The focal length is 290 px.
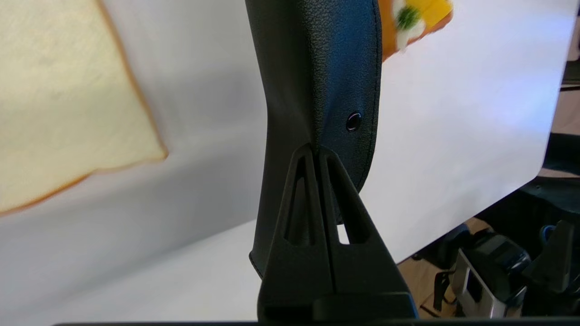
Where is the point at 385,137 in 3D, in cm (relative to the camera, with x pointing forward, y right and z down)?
(30.1, 9.4, -3.0)

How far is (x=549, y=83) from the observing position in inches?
18.41

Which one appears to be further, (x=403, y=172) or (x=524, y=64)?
(x=524, y=64)

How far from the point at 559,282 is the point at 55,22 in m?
0.454

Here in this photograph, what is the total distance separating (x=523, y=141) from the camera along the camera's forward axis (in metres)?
0.473

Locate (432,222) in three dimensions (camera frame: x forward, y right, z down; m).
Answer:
(0.392, 0.186, 0.074)

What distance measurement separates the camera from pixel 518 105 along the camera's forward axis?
0.432m

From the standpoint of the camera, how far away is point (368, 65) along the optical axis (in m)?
0.119

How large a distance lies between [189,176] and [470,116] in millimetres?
351

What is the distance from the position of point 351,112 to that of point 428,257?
1.412 feet

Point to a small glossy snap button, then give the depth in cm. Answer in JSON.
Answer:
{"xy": [354, 122], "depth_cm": 12.6}

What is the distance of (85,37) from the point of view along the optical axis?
141 mm

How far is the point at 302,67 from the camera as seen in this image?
4.18 inches

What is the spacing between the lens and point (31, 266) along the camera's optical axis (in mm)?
171

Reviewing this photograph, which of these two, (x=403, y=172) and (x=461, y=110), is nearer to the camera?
(x=403, y=172)

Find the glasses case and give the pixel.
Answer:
(317,77)

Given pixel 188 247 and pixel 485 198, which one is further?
pixel 485 198

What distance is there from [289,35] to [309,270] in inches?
3.18

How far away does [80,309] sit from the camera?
0.191 meters
